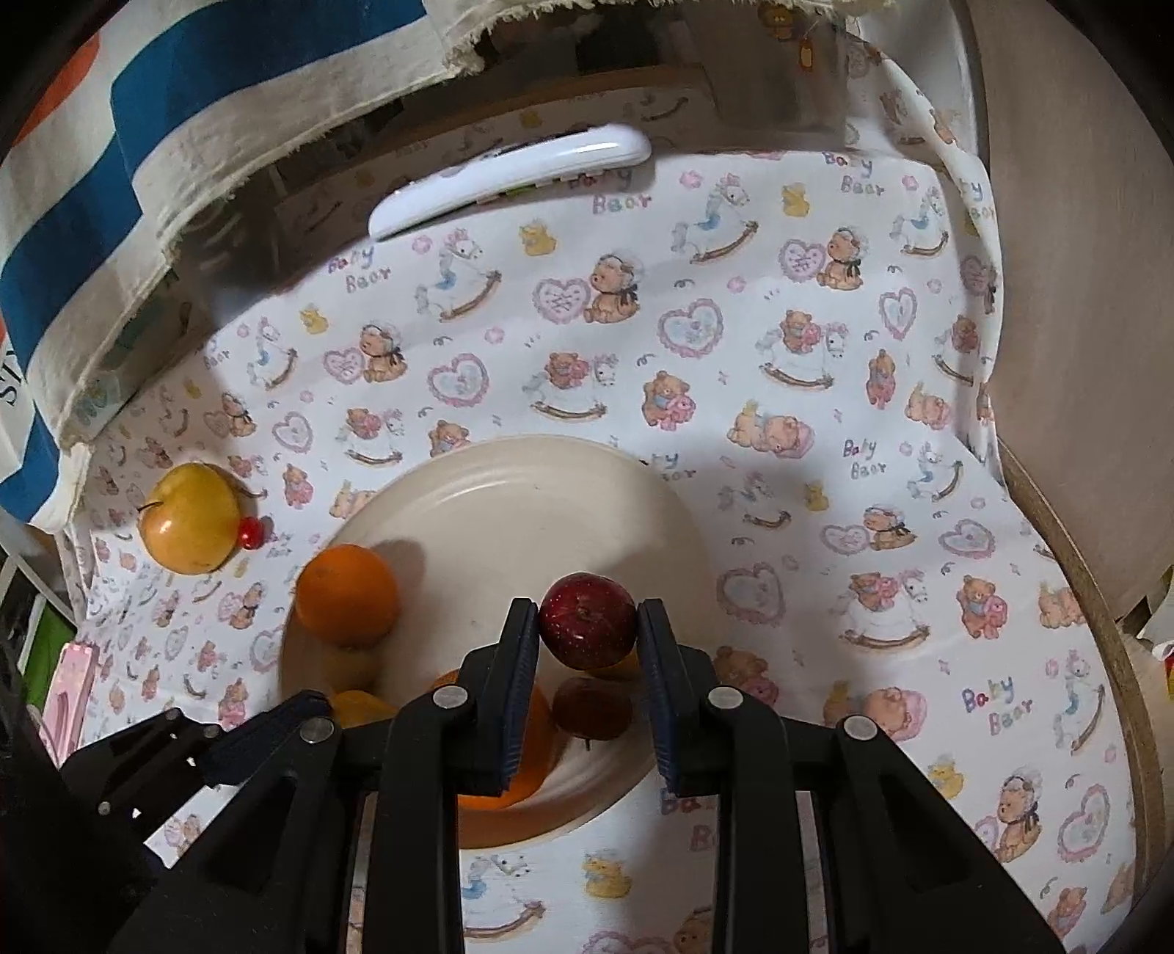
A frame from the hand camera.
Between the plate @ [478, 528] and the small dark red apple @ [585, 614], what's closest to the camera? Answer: the small dark red apple
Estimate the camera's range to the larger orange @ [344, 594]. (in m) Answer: about 0.17 meters
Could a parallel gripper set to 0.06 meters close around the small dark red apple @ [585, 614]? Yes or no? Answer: yes
